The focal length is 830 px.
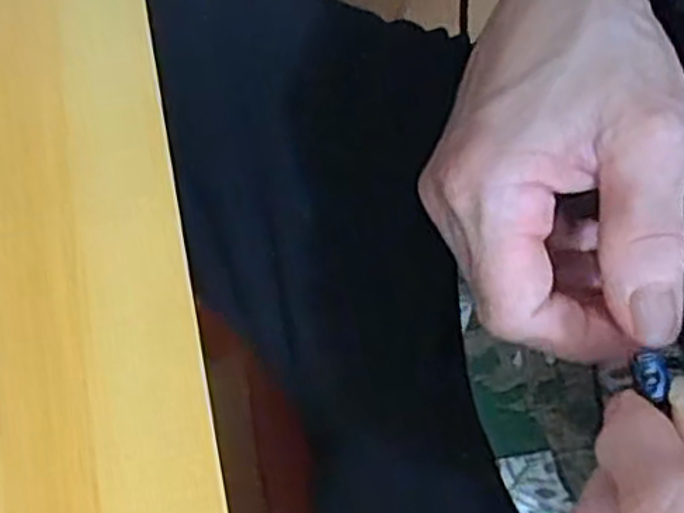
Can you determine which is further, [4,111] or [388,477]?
[388,477]

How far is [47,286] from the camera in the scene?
0.842ft

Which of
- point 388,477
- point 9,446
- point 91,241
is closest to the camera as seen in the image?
point 9,446

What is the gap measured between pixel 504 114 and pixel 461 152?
1.6 centimetres

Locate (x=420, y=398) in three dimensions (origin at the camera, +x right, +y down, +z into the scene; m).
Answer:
(0.031, 0.059, 0.355)

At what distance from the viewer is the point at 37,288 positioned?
0.256 meters

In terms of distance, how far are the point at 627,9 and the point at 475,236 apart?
79 millimetres

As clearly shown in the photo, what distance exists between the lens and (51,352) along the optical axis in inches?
9.76

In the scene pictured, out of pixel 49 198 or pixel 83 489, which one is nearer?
pixel 83 489

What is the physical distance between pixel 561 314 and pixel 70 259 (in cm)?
15.1

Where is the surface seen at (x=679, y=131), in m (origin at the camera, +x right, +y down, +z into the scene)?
(0.089, -0.034, 0.240)

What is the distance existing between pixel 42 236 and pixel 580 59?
0.566 feet

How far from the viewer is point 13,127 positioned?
0.277m

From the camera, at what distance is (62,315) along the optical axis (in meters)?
0.253

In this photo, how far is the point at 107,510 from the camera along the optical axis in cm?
23.3

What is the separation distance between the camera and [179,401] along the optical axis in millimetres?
249

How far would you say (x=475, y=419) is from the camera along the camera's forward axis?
1.158 feet

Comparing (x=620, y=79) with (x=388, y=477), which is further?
(x=388, y=477)

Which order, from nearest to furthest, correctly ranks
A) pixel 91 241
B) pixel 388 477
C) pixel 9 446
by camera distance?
pixel 9 446 < pixel 91 241 < pixel 388 477

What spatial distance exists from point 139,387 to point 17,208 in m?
0.075

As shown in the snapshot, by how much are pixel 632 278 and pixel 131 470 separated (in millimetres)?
152

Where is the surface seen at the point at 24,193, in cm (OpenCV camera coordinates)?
(-10.8, -2.1, 26.9)

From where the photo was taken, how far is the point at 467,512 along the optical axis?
0.342 metres
